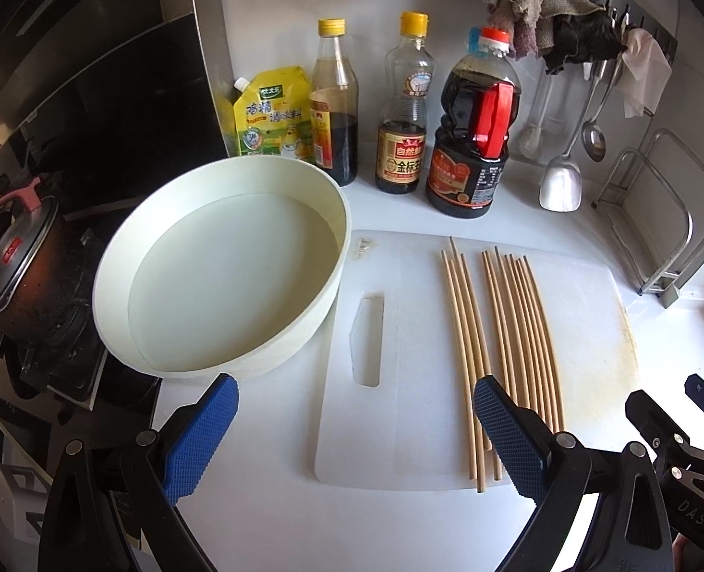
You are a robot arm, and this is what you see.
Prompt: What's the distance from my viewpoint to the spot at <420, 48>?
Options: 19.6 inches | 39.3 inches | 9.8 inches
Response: 9.8 inches

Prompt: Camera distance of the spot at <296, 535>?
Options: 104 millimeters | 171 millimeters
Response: 171 millimeters

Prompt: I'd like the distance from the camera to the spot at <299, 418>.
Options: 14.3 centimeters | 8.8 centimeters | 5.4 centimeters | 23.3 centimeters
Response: 23.3 centimeters

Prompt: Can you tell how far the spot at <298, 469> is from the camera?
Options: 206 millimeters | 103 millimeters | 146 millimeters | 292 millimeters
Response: 206 millimeters

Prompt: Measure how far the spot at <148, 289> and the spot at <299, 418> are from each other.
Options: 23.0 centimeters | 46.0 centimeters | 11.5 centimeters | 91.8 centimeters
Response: 23.0 centimeters

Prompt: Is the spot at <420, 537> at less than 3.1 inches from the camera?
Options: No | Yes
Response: No

